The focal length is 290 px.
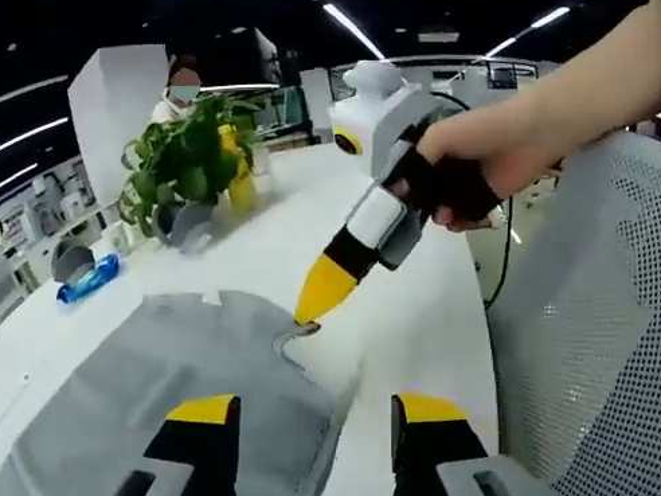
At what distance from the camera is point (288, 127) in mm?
1763

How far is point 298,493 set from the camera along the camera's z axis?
122 millimetres

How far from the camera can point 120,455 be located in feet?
0.456

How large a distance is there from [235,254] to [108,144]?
3255 millimetres

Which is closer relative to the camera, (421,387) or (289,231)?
(421,387)

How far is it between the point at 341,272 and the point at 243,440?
139mm

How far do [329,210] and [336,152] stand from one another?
0.735 metres

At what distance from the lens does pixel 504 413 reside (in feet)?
0.490

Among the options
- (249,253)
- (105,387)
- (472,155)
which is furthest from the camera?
(249,253)

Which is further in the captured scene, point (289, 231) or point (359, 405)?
point (289, 231)

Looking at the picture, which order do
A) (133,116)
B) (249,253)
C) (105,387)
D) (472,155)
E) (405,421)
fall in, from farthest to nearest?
(133,116) → (249,253) → (105,387) → (472,155) → (405,421)

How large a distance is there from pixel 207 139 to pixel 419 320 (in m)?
0.536

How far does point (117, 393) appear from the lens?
8.00 inches

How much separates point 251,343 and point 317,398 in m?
0.095

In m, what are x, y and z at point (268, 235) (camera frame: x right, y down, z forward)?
(-0.108, -0.021, 0.484)

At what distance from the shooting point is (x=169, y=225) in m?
0.554

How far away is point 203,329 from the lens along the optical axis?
283 mm

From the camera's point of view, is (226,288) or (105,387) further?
(226,288)

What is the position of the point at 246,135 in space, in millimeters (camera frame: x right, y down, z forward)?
(-197, -271, 620)

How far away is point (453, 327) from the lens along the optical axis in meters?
0.230

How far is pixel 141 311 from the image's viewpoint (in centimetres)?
33.8

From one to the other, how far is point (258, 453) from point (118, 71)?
3794 mm

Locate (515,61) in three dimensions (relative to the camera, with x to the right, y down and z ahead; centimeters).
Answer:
(392.0, -406.5, 410.3)
